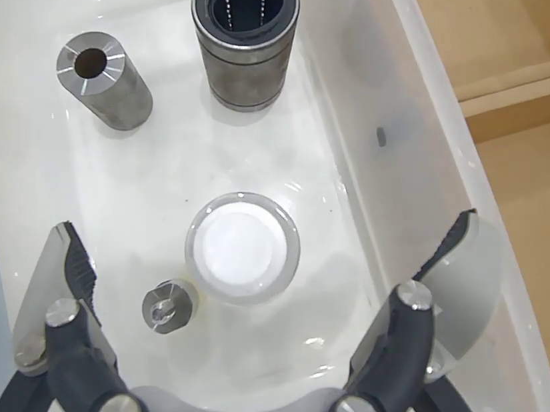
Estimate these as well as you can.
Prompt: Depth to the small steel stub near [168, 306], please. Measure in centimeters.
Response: 15.0 cm

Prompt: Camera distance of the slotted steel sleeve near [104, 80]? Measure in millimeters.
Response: 166 mm

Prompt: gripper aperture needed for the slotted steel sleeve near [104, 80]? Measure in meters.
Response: 0.034 m

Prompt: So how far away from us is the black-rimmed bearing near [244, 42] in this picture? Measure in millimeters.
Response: 147 mm

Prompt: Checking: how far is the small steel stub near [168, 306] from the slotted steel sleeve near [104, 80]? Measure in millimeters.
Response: 120 mm

